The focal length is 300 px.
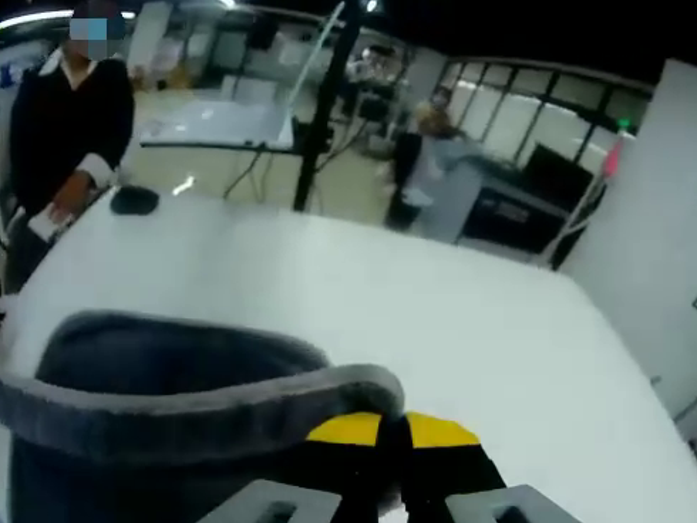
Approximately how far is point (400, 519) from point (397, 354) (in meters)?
0.194

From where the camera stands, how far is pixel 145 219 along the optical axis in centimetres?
40.9

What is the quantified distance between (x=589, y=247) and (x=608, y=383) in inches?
84.32

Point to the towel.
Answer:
(125, 489)

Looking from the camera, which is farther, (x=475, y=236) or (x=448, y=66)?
(x=448, y=66)

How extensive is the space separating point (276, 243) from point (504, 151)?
4500 millimetres

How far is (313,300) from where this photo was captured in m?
0.381

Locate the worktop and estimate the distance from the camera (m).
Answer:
(381,319), 0.387 m

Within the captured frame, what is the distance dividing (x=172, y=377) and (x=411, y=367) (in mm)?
261

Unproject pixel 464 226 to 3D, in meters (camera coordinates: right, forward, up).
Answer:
(0.812, 2.012, 0.252)

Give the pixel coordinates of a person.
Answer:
[68,134]

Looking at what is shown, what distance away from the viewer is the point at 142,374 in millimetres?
224

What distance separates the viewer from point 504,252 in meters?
2.146

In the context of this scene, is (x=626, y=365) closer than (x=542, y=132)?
Yes

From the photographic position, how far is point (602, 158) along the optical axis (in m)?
2.296

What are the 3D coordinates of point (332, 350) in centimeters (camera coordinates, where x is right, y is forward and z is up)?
(-1.9, 32.4, -9.8)

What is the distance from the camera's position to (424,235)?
2.346m

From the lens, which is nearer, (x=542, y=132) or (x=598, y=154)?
(x=598, y=154)

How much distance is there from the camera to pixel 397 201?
2372mm

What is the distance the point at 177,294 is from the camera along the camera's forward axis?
0.318m
